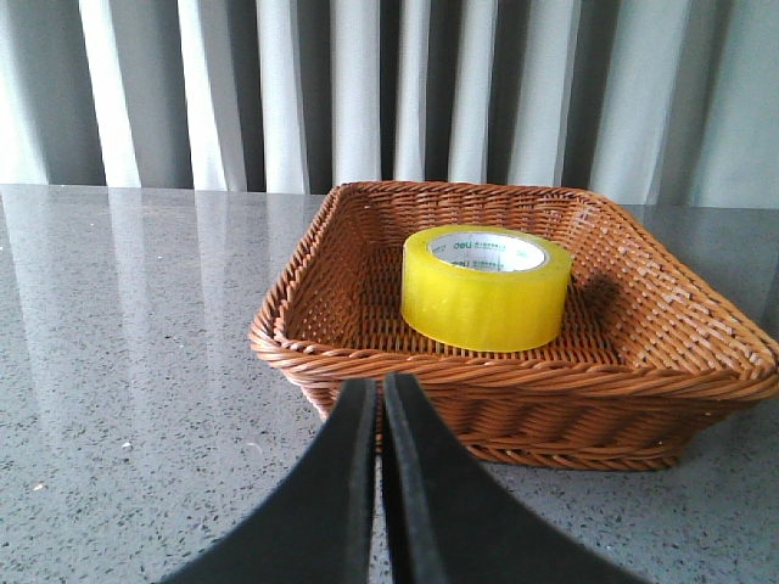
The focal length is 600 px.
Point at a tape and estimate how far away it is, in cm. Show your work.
Location: (485, 288)
Opposite edges: (403, 277), (563, 300)
Size in the image = sqrt((563 - 403)^2 + (300 - 277)^2) = 162 px
Real size: about 10.4 cm
Depth = focal length * real size / size in the image = 600 * 10.4 / 162 = 38.5 cm
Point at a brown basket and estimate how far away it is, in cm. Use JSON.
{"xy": [655, 358], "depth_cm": 34.4}
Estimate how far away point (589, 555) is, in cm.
6.1
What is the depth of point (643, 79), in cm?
70.9
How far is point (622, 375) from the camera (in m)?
0.247
